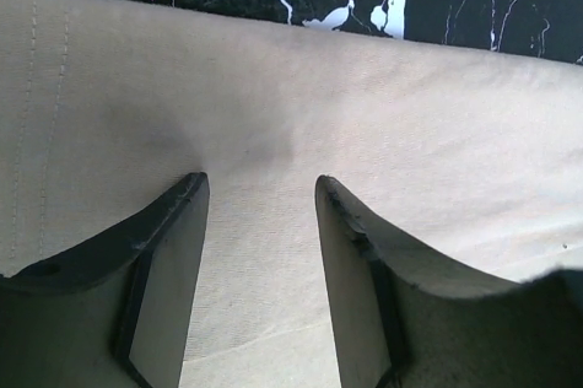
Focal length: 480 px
Are the gripper fingertips closer than 3.1 cm to the tan cloth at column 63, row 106?
Options: Yes | No
=> No
